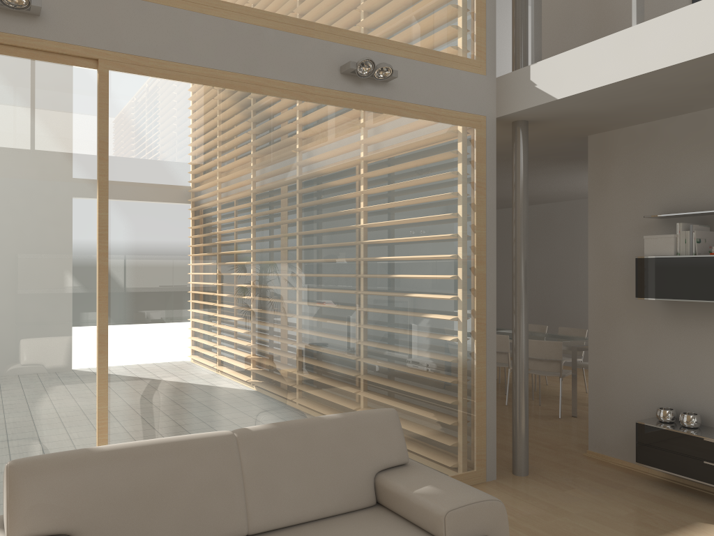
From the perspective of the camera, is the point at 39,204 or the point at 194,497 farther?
the point at 39,204

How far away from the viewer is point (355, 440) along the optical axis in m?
2.99

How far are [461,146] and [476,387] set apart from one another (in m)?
1.75

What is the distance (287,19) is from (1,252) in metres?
2.08

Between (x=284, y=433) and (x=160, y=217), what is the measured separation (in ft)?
4.49

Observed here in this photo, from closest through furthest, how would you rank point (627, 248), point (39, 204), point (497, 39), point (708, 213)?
1. point (39, 204)
2. point (708, 213)
3. point (627, 248)
4. point (497, 39)

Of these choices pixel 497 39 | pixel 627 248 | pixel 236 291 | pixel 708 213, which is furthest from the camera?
pixel 497 39

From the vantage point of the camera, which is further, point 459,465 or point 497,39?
point 497,39

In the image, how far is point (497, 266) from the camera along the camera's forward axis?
11.5 meters

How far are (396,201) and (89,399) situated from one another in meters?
2.22

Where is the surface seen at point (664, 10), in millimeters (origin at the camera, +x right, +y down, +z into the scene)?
(2315, -1937, 4649)

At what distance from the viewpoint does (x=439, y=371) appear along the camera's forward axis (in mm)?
4342

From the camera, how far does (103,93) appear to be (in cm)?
320

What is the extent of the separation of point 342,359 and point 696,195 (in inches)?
110

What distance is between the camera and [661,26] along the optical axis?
11.5ft

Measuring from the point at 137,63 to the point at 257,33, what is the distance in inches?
29.3

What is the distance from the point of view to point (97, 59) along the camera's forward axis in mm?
3210

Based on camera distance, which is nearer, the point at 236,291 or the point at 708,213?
the point at 236,291

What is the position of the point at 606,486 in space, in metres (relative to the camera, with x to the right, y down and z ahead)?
(1.80, 1.58, 4.46)

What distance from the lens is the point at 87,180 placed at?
319 cm

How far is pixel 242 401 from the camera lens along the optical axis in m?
3.59

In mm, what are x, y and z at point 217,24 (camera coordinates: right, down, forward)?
(-796, -1387, 3519)

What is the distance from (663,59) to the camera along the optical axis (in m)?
3.49
